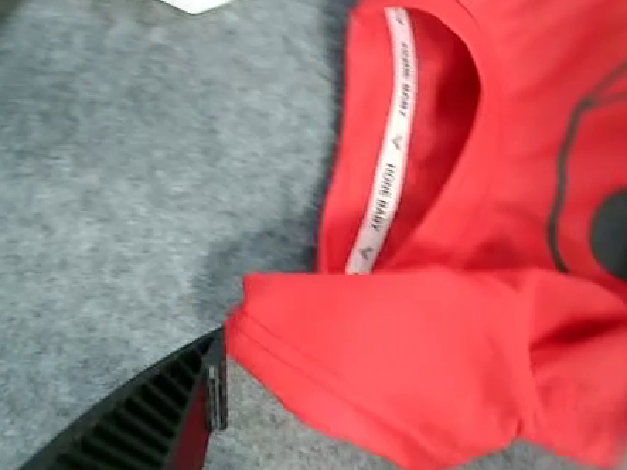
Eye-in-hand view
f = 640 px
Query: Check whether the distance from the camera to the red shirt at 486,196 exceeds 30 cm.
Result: no
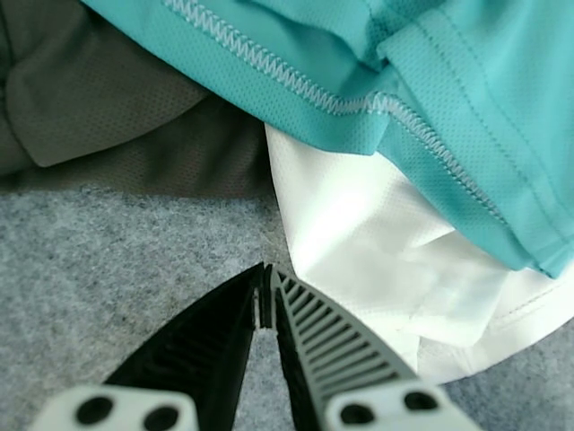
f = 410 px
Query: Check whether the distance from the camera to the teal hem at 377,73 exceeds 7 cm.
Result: yes
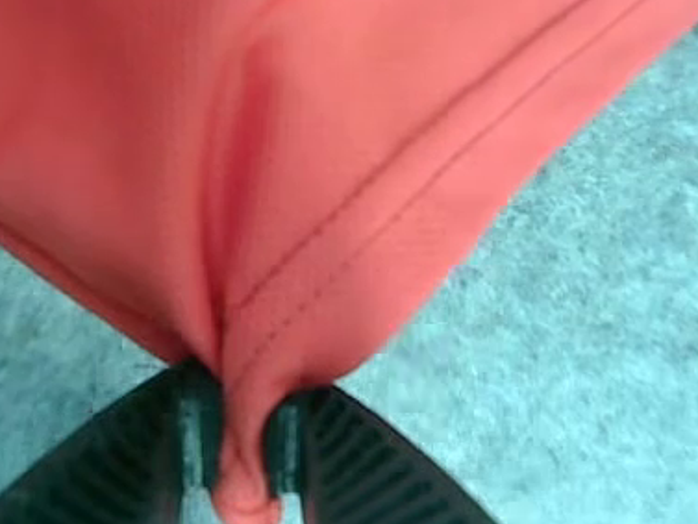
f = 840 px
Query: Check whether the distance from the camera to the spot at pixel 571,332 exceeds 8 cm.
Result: yes
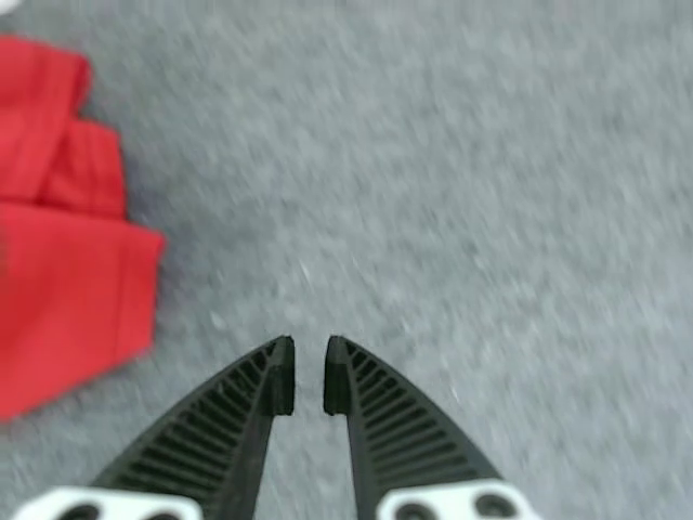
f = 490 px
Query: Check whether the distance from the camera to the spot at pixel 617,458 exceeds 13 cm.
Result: yes
